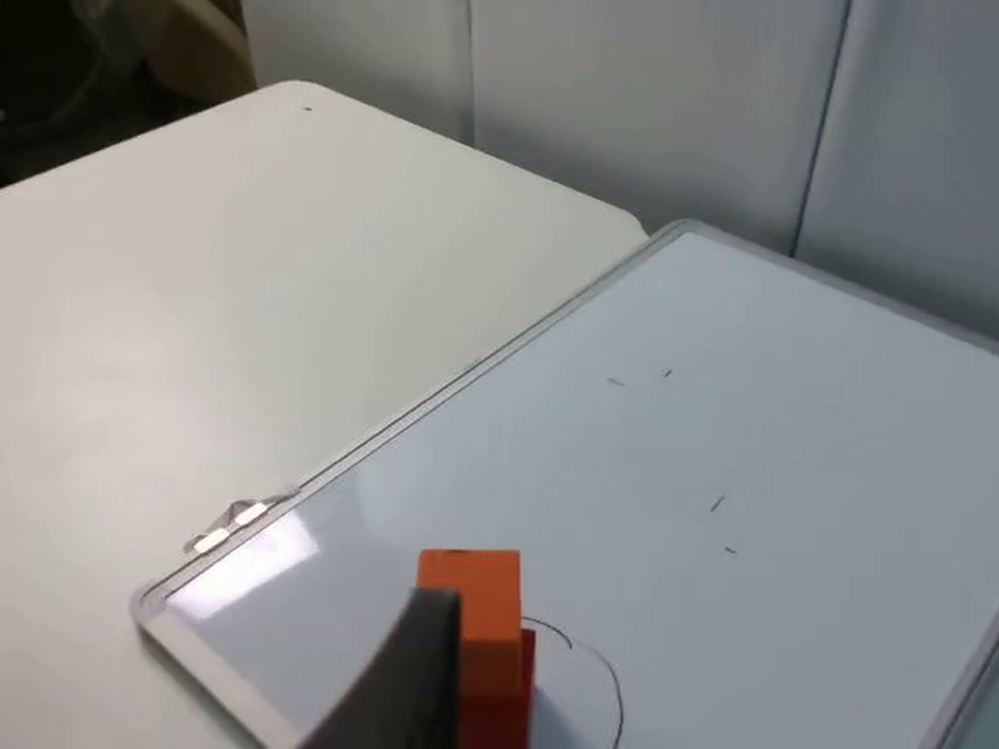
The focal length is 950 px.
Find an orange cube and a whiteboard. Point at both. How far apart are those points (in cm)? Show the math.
Orange cube: pixel (484, 578), depth ≈ 44.5 cm
Whiteboard: pixel (734, 461), depth ≈ 64.9 cm
Offset in the image plane ≈ 17.3 cm
Depth offset = 64.9 - 44.5 = 20.4 cm
Total distance = sqrt(offset in the image plane^2 + depth offset^2) = sqrt(17.3^2 + 20.4^2) = 26.7 cm
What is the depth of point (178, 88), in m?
2.033
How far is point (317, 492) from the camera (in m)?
0.626
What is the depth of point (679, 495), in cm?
62.3
